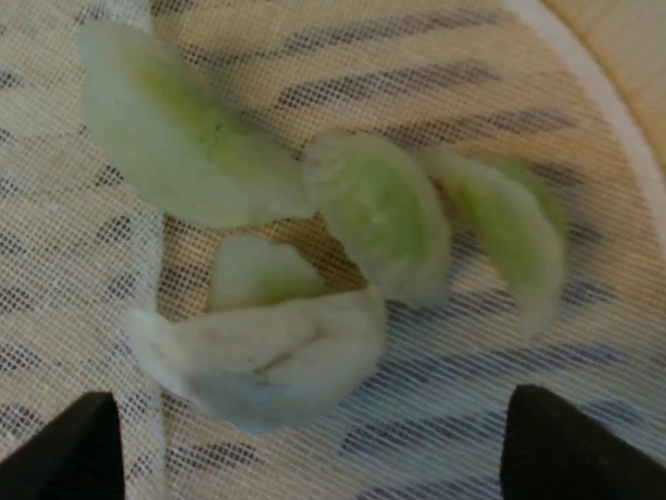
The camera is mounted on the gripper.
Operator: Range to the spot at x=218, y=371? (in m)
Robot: The spot at x=218, y=371 sits about 0.145 m away.
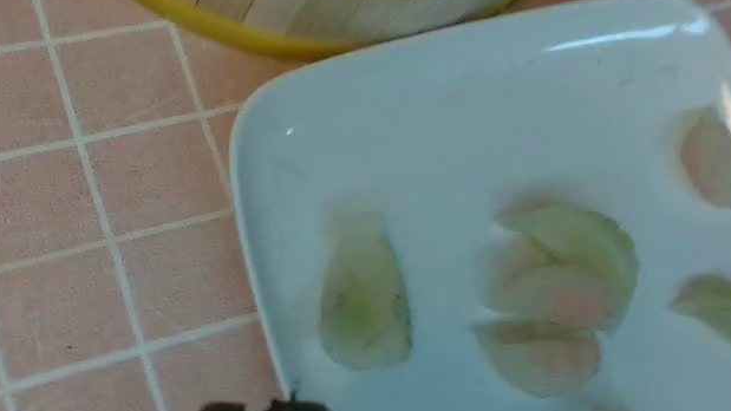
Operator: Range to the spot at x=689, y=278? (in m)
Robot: The spot at x=689, y=278 sits about 0.437 m away.
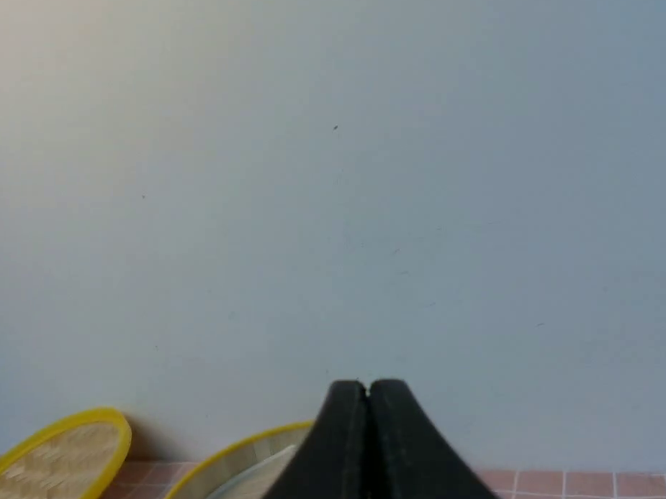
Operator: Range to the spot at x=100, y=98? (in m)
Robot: The spot at x=100, y=98 sits about 0.708 m away.
